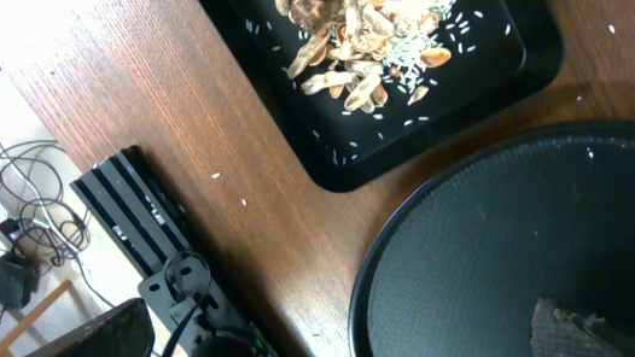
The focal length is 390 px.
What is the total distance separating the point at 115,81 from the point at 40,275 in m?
1.486

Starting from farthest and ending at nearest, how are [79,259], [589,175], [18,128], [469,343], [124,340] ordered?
[79,259] → [18,128] → [469,343] → [589,175] → [124,340]

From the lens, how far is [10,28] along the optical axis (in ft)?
1.068

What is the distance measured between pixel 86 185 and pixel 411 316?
0.987 ft

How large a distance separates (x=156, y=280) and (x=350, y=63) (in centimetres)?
24.4

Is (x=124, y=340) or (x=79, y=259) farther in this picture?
(x=79, y=259)

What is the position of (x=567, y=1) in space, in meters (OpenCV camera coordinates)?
(0.175, -0.124, 0.260)

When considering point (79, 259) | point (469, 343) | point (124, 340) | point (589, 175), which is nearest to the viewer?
point (124, 340)

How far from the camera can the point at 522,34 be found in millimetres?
266

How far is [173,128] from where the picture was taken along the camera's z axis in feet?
1.086

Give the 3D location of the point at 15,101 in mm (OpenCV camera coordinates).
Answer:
(-934, -238, 1273)

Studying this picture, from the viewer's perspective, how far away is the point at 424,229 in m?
0.320

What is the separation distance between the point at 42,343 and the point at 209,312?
1.605 meters

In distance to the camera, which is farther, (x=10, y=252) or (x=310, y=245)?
(x=10, y=252)

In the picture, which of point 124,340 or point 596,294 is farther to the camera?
point 596,294

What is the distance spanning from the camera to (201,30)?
304 millimetres

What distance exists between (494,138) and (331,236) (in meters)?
0.156

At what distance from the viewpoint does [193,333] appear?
13.52 inches

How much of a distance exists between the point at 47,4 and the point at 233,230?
0.228 metres

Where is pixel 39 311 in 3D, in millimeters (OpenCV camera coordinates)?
(-921, 444, 1356)

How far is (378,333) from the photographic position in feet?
1.169

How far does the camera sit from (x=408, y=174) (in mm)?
313

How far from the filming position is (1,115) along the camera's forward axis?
1.295 meters
